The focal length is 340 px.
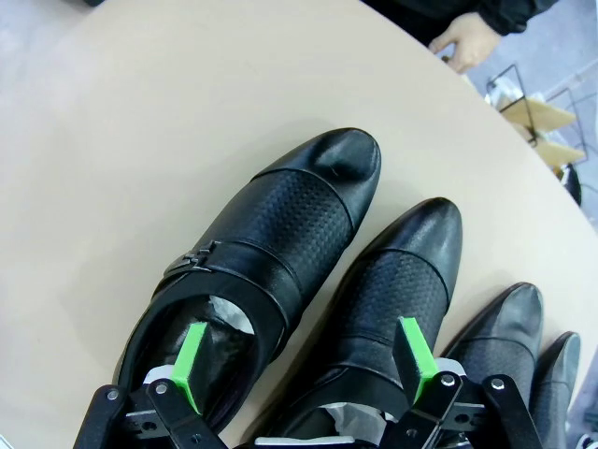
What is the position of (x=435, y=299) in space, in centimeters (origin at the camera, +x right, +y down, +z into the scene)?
(9.6, 4.7, 22.1)

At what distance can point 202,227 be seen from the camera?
0.830 ft

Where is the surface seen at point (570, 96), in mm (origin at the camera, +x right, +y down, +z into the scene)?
(1702, -847, 1502)

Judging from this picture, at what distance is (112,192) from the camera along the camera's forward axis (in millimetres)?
244

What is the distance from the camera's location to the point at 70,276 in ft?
0.751

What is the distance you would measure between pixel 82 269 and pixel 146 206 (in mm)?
75

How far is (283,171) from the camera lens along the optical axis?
23.1cm

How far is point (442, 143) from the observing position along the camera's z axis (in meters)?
0.299

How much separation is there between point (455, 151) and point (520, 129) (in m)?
1.192

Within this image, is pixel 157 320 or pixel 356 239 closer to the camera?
pixel 157 320

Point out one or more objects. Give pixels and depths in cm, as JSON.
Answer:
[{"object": "buckled shoe", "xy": [272, 243], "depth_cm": 19.2}]

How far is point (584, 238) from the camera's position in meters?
0.321

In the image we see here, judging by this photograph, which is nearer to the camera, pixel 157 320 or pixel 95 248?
pixel 157 320

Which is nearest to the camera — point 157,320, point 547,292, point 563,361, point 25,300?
point 157,320

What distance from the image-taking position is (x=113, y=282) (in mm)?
235

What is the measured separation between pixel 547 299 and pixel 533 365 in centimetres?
9.6

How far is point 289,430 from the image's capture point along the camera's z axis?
162mm

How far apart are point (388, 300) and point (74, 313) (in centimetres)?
23.9
